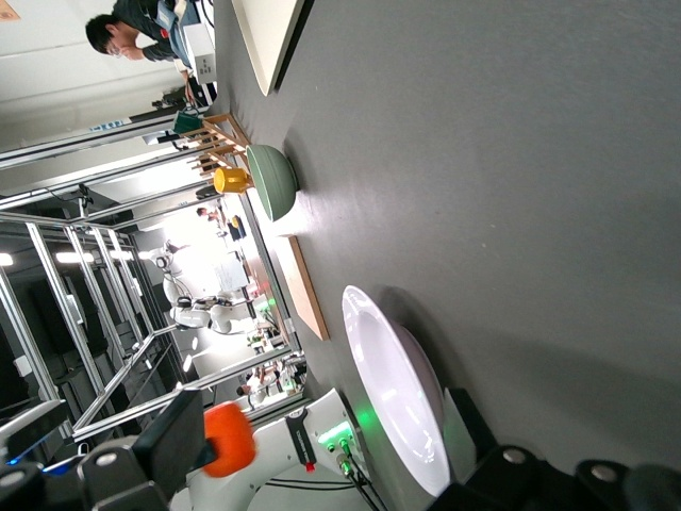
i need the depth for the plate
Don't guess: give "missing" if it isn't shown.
about 47.6 cm

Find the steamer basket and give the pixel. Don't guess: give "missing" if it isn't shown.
missing

